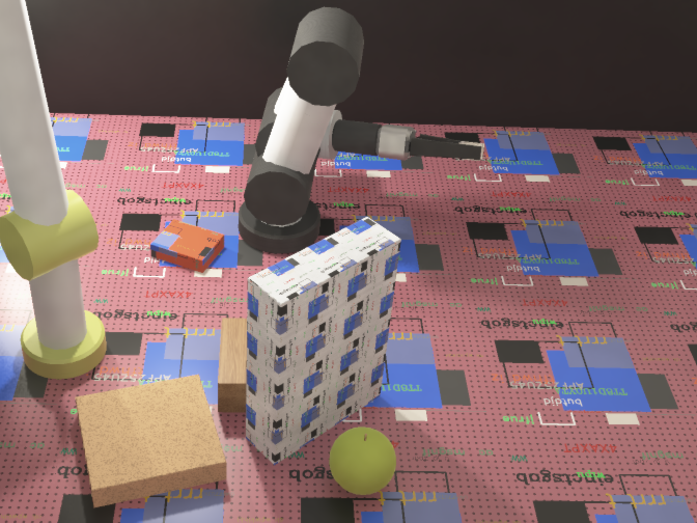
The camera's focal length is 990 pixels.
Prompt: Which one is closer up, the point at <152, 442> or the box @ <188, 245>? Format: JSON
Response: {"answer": "point at <152, 442>"}

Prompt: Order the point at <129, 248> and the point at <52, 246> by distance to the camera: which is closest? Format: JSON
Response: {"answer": "point at <52, 246>"}

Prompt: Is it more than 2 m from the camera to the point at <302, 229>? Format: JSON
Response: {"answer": false}

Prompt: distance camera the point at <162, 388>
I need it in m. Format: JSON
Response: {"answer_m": 1.23}

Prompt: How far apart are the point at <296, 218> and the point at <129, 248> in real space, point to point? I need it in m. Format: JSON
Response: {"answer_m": 0.26}

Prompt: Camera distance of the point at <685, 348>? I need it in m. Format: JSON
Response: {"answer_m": 1.41}

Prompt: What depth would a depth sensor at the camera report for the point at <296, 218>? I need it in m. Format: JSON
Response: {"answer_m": 1.48}

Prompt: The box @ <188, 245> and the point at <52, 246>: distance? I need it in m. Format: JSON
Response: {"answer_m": 0.34}

